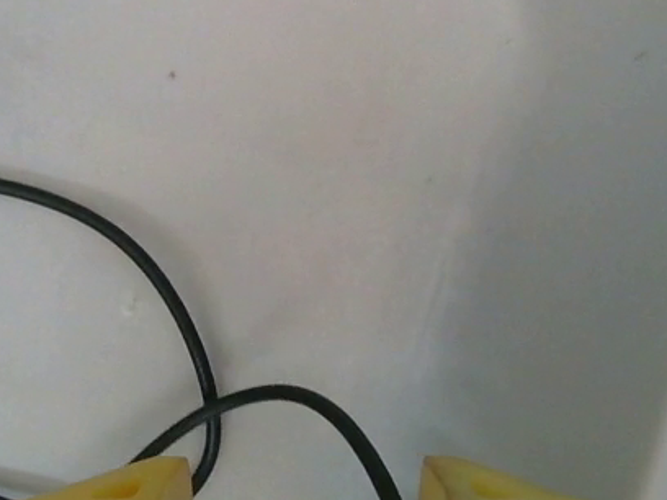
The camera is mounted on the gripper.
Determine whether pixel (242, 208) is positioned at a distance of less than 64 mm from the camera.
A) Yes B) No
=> B) No
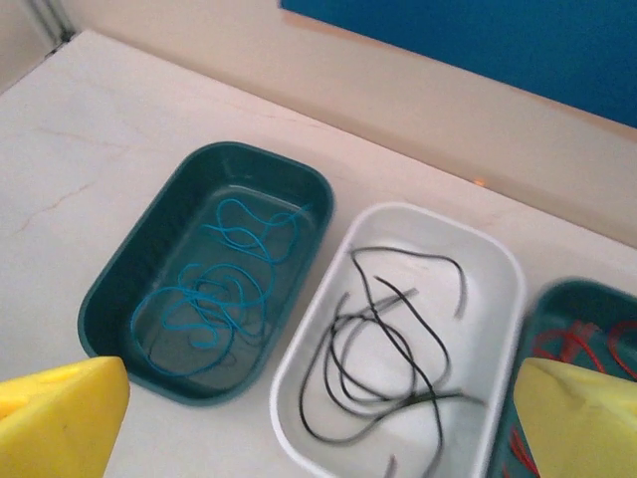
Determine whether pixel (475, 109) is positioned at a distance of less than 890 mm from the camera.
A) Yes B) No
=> A) Yes
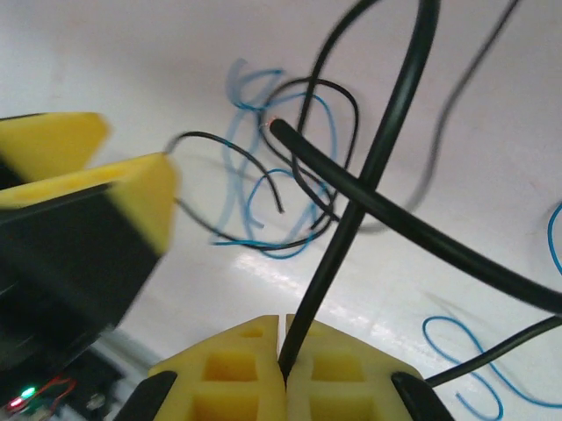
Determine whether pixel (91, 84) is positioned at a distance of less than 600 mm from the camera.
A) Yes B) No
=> A) Yes
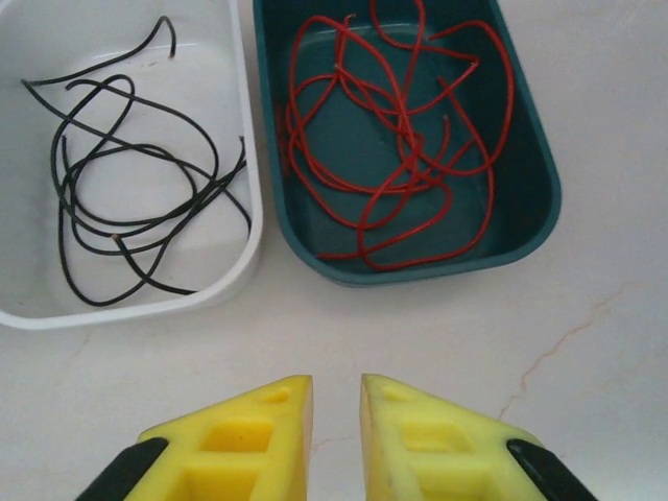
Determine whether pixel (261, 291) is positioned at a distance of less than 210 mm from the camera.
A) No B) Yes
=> A) No
